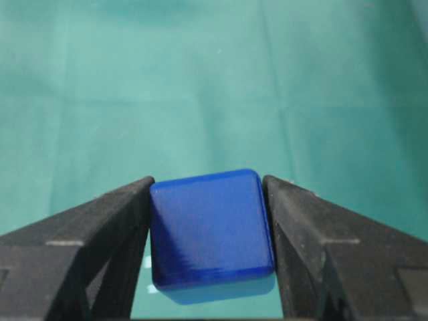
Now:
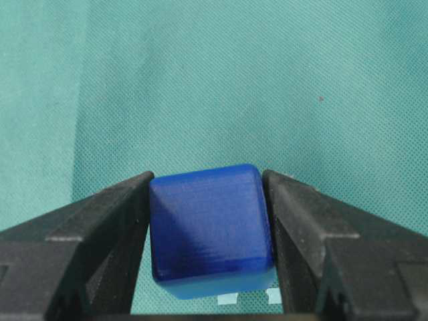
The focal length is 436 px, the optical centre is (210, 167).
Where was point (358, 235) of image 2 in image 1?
on the gripper
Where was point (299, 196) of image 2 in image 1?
on the gripper
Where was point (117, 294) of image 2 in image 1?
on the gripper
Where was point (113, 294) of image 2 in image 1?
on the gripper
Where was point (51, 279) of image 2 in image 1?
on the gripper
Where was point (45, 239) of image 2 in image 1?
on the gripper
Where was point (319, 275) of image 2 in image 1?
on the gripper
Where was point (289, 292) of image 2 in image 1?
on the gripper
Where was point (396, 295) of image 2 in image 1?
on the gripper
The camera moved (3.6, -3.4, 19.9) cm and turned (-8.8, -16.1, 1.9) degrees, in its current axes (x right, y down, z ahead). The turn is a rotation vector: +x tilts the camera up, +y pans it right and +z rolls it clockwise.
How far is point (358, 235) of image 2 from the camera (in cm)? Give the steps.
Match in image 1: it moves with the camera, so can't triangulate
Depth ≈ 9.1 cm
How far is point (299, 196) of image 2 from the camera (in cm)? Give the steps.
Match in image 1: it moves with the camera, so can't triangulate
Depth ≈ 12.0 cm
